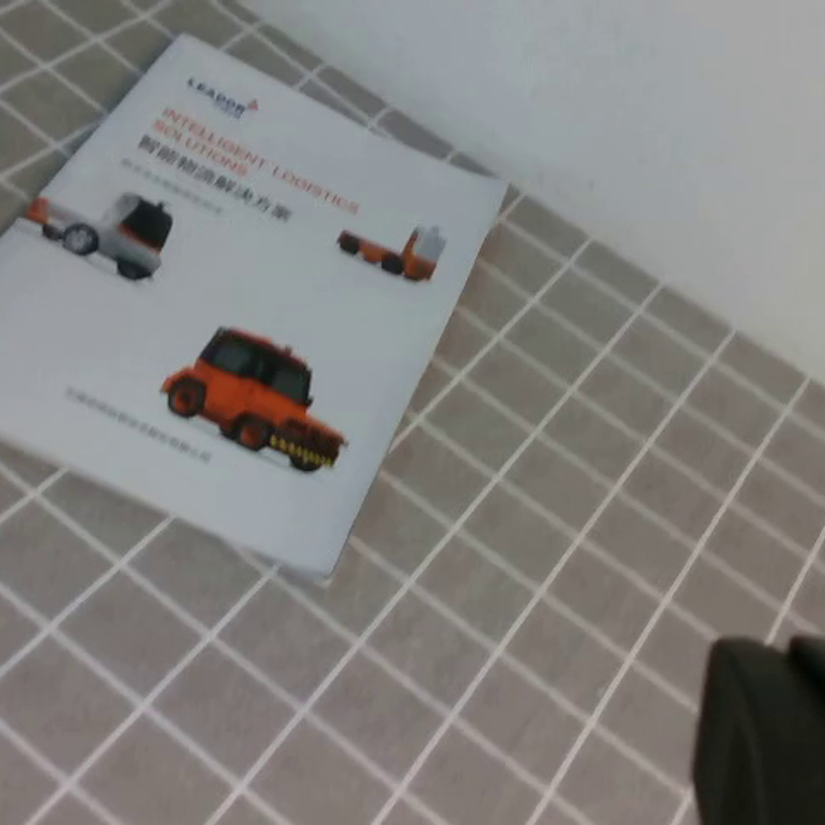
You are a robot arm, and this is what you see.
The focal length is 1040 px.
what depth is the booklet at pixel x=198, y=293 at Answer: 516 mm.
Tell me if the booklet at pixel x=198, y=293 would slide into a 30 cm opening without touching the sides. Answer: Yes.
